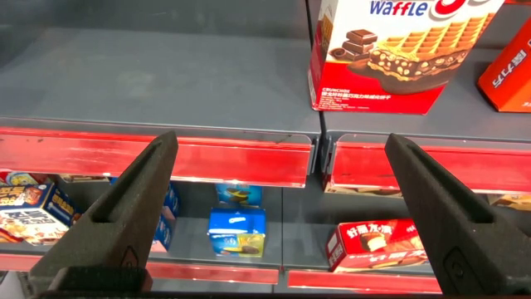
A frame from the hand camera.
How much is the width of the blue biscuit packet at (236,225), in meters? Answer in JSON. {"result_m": 0.096}
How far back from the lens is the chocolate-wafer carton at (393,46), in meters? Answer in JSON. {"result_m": 0.182}
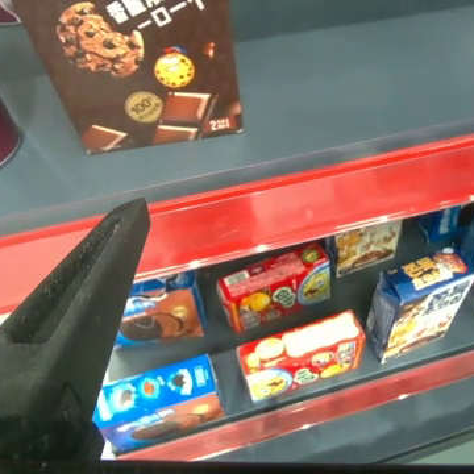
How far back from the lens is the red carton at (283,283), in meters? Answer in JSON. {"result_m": 0.601}
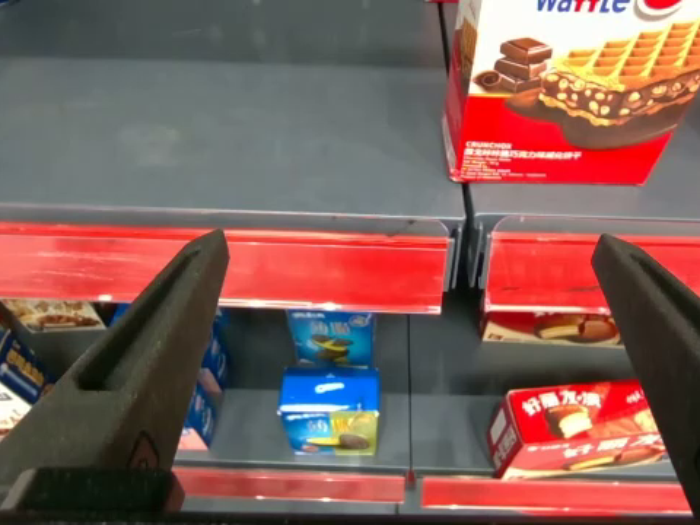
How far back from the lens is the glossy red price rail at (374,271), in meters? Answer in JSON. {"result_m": 0.230}
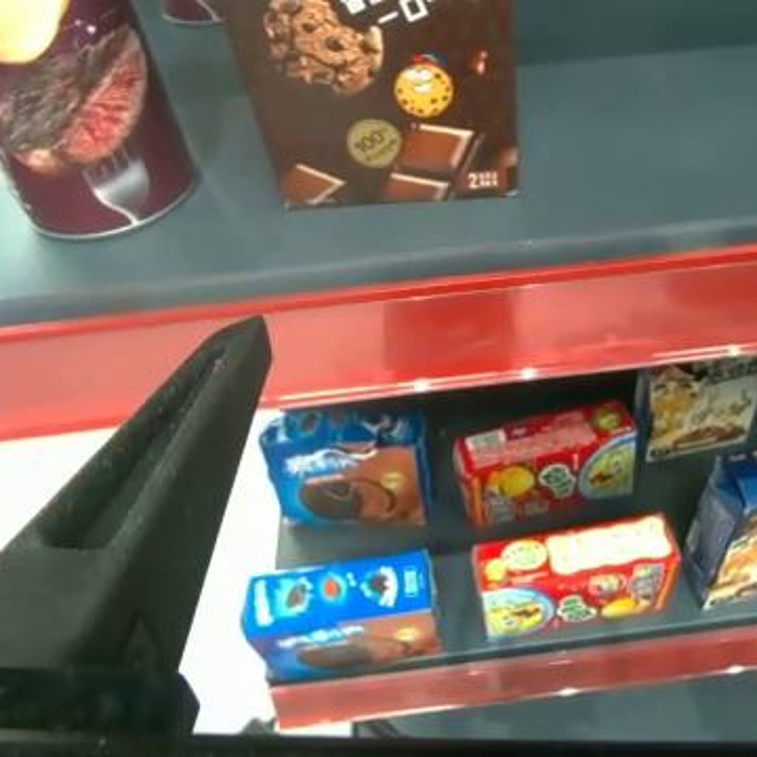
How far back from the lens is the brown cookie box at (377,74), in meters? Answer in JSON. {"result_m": 0.246}
